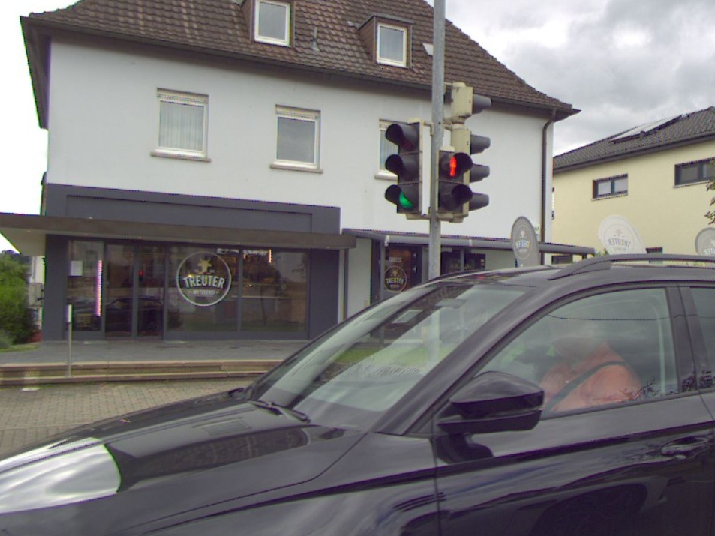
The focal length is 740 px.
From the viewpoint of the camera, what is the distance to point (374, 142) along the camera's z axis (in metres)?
18.9

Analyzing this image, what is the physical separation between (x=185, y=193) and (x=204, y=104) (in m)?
2.01

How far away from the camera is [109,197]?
55.0 ft

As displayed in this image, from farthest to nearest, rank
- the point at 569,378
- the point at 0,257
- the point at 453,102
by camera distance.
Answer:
the point at 0,257 → the point at 453,102 → the point at 569,378

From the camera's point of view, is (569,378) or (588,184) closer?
(569,378)

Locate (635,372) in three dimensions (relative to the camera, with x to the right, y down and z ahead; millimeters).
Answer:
(1046, 377, 2672)

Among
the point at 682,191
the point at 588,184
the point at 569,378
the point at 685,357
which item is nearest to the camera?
the point at 685,357

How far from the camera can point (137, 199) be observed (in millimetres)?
16946

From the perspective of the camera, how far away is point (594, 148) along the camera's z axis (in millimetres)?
29040

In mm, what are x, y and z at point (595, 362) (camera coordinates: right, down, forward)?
(920, 350, 2756)

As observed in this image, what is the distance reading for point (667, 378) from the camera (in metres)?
2.60

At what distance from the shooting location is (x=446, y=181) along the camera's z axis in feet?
21.8

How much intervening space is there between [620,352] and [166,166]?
15.5 metres

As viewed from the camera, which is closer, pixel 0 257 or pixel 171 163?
pixel 171 163

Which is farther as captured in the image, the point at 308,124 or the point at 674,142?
the point at 674,142

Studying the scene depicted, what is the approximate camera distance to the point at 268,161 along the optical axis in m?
17.9

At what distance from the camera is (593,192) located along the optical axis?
29099 millimetres

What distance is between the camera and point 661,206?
84.6ft

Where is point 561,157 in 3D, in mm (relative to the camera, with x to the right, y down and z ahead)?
(8606, -4441, 30319)

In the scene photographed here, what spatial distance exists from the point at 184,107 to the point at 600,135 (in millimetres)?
21361

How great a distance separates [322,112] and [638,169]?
46.6ft

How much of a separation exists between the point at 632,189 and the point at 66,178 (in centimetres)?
1972

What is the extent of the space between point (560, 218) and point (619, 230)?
1786 centimetres
